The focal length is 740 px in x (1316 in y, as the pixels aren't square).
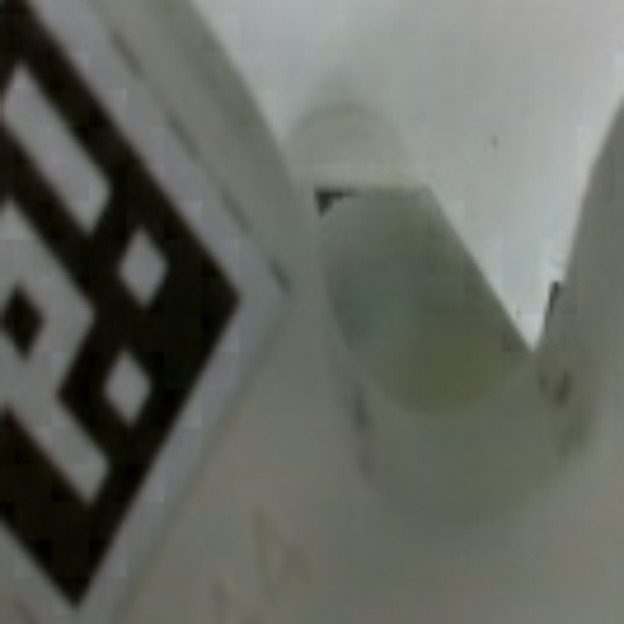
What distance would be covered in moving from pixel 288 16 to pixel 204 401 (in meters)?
0.119

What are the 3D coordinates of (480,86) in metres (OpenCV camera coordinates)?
(0.040, -0.030, 0.172)

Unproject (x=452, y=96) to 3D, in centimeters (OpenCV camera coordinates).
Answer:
(3.3, -2.9, 17.2)

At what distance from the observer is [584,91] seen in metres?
0.173

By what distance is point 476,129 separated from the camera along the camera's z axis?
173 mm

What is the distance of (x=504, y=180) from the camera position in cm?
17.4

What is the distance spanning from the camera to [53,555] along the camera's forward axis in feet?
0.186

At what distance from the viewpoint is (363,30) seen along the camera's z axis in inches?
6.61

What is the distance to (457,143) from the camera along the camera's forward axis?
0.569ft

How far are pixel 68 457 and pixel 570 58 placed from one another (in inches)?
5.77

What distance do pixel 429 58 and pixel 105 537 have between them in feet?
0.420

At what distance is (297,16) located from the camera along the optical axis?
167mm

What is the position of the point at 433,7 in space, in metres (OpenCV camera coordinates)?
(0.028, -0.040, 0.168)

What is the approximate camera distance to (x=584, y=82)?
0.173 meters

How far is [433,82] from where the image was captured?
171 millimetres
